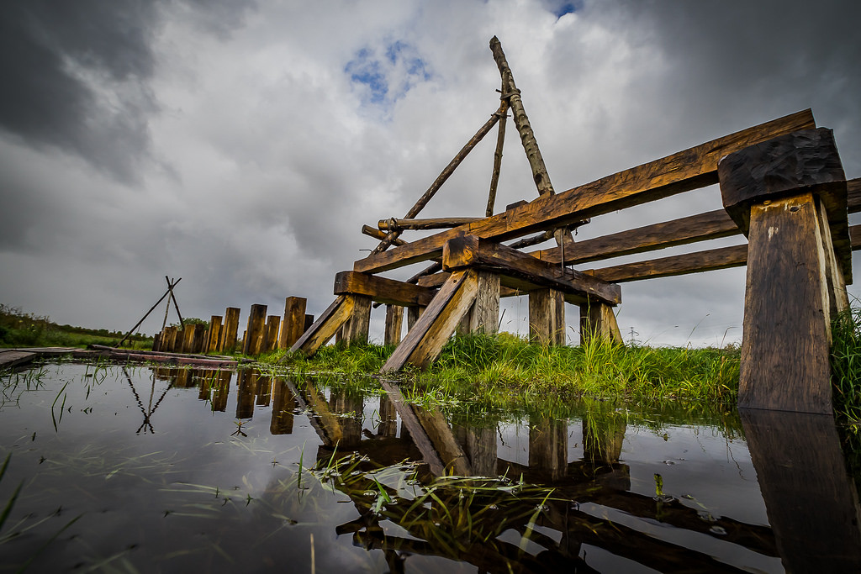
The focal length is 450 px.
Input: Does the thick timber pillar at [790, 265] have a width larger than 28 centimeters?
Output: yes
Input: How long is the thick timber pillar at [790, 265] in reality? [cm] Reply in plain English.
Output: 129 centimeters, roughly.
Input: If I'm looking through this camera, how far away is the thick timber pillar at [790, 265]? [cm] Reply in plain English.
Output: Estimated at 207 centimeters.
